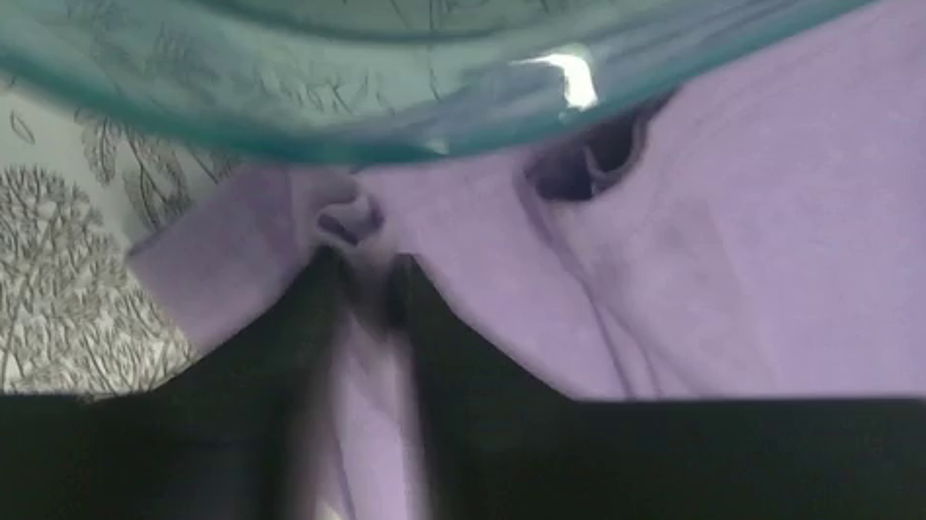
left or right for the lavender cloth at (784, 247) Easy: right.
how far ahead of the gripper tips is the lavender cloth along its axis The lavender cloth is 4.4 cm ahead.
